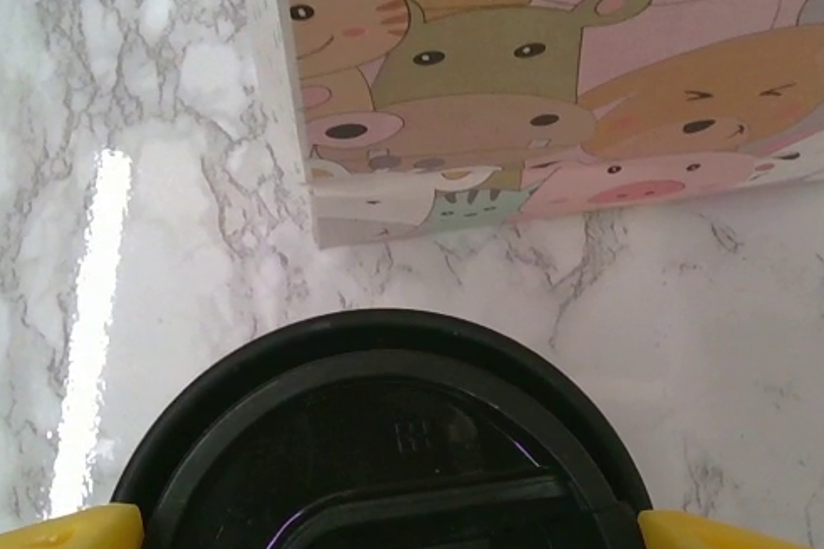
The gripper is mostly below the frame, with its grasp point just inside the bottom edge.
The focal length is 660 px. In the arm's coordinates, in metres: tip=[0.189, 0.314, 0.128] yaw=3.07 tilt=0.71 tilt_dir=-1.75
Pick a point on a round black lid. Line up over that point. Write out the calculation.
Round black lid: pixel (385, 517)
Where the gripper would land: (385, 536)
Offset right in the image ≈ 0.000 m
Offset up in the image ≈ 0.002 m
Image right, in the arm's axes = (cos(yaw), sin(yaw)) = (cos(3.07), sin(3.07)) = (-0.997, 0.072)
Image up, in the arm's axes = (-sin(yaw), cos(yaw)) = (-0.072, -0.997)
Move = offset right × image right + offset up × image up = 0.000 × (-0.997, 0.072) + 0.002 × (-0.072, -0.997) = (0.000, -0.002) m
Target = tip + move = (0.189, 0.314) + (0.000, -0.002) = (0.189, 0.312) m
Distance to move = √(0.000² + (-0.002)²) = 0.002 m
Lined up before moving (within 0.02 m)? 0.002 < 0.02, so yes
